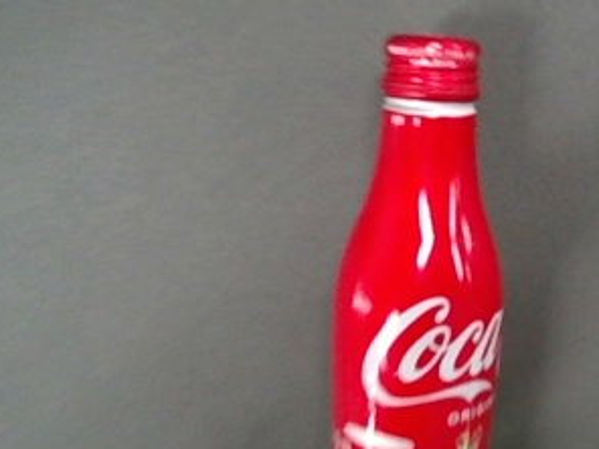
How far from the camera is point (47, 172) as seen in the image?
273 millimetres

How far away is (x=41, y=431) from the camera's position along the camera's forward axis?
0.295 m

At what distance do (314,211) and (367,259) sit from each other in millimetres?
63

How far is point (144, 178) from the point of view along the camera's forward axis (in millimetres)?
267

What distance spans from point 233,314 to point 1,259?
80 mm

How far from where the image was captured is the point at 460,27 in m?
0.236

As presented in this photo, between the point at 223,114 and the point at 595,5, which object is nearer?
the point at 595,5

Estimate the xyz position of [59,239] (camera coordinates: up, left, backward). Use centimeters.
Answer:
(-0.5, 7.8, -27.8)

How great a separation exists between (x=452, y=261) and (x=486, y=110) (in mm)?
70

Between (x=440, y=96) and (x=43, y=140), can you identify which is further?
(x=43, y=140)

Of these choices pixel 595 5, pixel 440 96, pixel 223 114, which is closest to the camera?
pixel 440 96

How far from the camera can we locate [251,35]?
25.0cm

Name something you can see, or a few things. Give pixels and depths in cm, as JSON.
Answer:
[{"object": "bottle", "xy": [415, 373], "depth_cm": 19.6}]

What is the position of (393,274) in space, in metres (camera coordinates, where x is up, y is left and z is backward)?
(-0.012, -0.023, -0.192)

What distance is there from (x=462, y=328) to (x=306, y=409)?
3.78 inches

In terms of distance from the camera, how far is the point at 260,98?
253 millimetres

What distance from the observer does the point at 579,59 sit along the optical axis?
231mm

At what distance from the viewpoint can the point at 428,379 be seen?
0.197 metres
